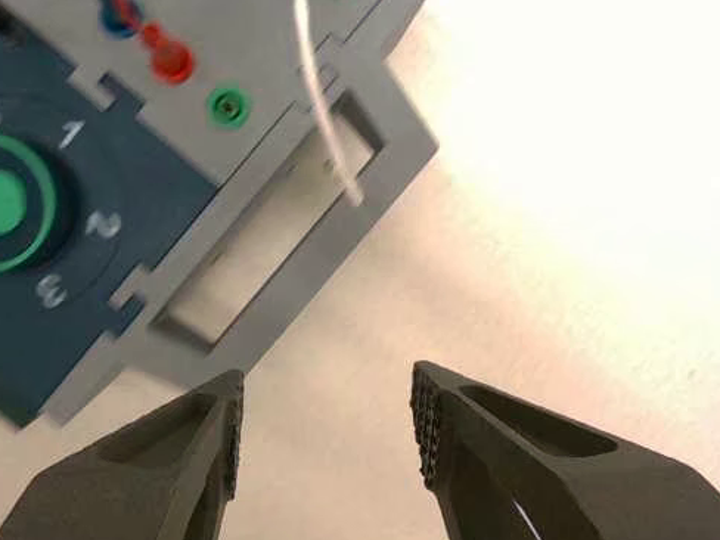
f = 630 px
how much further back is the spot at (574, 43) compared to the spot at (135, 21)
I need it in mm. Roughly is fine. 111 mm
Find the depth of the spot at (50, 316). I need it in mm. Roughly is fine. 201 mm
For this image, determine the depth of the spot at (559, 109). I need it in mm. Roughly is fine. 309 mm
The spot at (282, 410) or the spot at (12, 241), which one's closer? The spot at (12, 241)
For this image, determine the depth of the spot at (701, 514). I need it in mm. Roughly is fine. 77 mm
